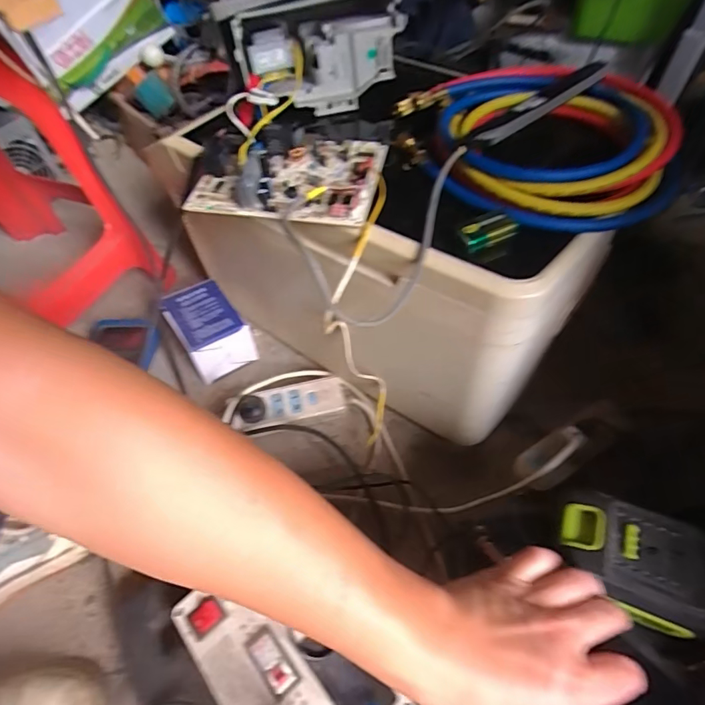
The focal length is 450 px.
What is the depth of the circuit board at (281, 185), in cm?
42.5
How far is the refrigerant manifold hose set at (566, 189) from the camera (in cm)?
42.7
